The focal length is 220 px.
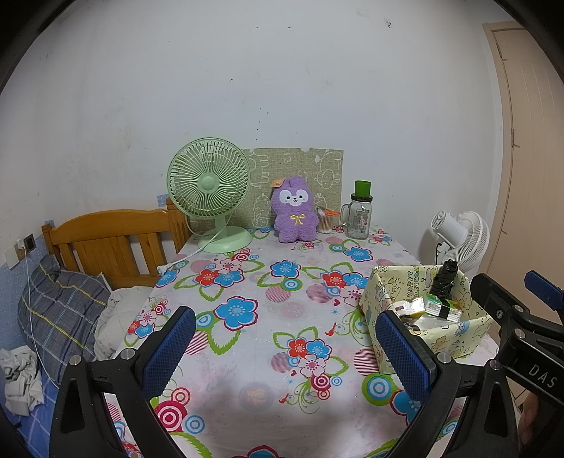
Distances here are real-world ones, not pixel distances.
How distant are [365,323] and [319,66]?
0.787m

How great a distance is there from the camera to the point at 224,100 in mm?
583

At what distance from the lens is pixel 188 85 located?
0.535 m

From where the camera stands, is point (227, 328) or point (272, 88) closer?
point (227, 328)

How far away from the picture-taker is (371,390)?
233 millimetres

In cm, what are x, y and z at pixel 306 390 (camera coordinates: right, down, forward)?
(2.9, 19.4, 24.5)

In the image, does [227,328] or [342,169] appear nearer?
[227,328]

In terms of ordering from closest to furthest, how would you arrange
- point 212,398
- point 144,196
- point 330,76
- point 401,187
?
point 212,398 → point 330,76 → point 144,196 → point 401,187

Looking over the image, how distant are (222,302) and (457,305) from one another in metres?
0.441

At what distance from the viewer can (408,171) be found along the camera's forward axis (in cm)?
74.0

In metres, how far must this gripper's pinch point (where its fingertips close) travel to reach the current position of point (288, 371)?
0.205

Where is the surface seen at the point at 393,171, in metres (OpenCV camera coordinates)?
(0.427, -0.293, 0.738)

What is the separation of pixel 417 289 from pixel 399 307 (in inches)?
5.05

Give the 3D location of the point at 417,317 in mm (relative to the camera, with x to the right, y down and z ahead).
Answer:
(189, 102, 255)

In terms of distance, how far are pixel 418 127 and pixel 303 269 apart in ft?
2.454

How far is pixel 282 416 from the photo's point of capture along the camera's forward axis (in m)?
0.210

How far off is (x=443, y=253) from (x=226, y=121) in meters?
0.984

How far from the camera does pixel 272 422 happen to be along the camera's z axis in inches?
7.89

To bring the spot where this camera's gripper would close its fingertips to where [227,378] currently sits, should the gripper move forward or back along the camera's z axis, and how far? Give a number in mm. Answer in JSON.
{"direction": "forward", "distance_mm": 130}

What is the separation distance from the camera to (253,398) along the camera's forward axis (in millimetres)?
234

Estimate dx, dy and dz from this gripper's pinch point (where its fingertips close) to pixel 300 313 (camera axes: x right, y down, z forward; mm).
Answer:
(30, 90, 260)

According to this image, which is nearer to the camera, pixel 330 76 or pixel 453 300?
pixel 453 300

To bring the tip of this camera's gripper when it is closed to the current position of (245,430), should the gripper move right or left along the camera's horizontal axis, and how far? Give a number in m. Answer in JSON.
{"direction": "left", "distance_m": 0.046}

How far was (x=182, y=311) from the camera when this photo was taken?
0.317 feet

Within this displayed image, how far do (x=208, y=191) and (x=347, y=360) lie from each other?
461 mm

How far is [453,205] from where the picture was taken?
0.817 metres

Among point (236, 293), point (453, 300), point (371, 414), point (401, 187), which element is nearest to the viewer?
point (371, 414)
